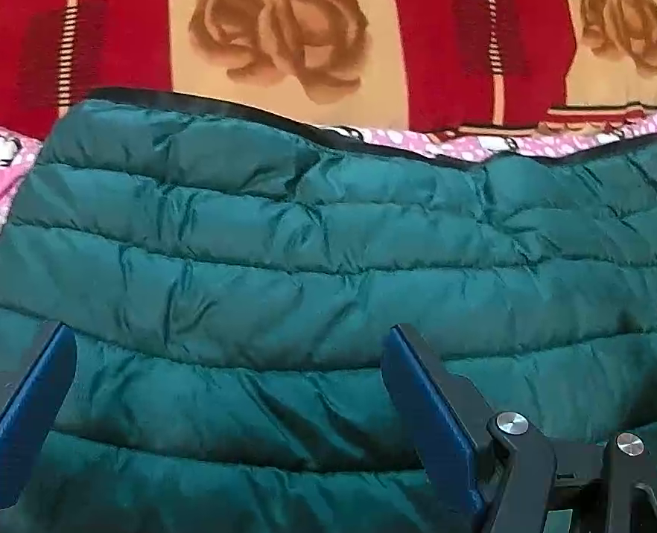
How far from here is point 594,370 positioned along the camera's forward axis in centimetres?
15.8

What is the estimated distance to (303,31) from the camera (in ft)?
1.571

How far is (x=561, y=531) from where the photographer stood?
0.122m

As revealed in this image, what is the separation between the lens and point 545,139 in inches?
20.79

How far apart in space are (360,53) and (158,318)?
0.438 metres

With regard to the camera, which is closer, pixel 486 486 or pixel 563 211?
pixel 486 486

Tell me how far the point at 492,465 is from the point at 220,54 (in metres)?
0.507

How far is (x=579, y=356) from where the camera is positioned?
0.163 m

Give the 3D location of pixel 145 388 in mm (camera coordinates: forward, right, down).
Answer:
(146, -61, 43)

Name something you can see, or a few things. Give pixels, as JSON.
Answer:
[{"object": "dark green quilted puffer jacket", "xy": [346, 294]}]

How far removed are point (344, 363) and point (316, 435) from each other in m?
0.028

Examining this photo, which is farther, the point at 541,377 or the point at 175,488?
the point at 541,377

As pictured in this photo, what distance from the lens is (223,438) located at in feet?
0.466

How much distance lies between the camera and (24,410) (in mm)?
77

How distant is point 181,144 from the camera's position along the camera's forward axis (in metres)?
0.178

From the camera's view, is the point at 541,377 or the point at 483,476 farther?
the point at 541,377

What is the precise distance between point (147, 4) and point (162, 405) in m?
0.499

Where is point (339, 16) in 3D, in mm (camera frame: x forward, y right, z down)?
(479, 24, -286)
